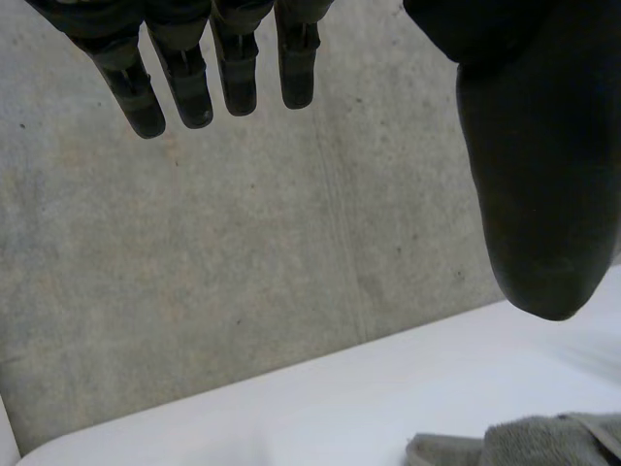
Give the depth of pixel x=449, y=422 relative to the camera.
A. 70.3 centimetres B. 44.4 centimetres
B.
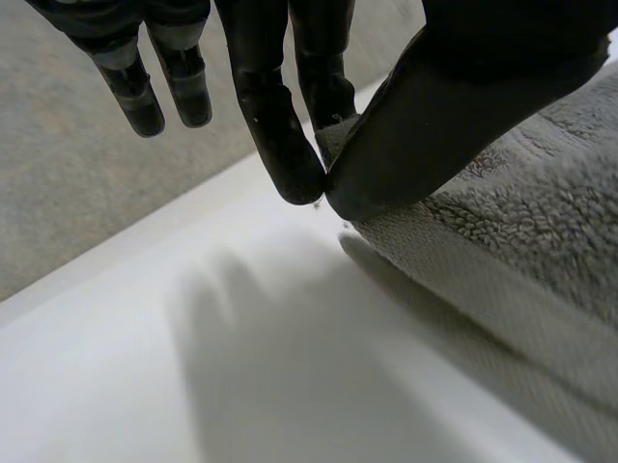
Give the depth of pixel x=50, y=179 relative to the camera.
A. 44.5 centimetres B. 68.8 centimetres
A.
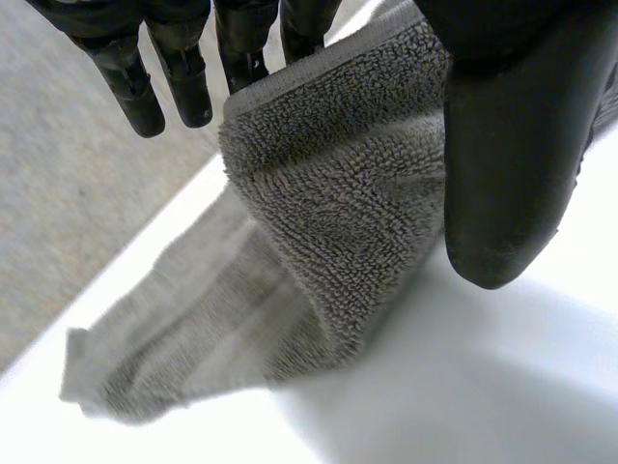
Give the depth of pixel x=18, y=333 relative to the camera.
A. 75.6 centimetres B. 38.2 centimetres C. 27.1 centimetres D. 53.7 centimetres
D.
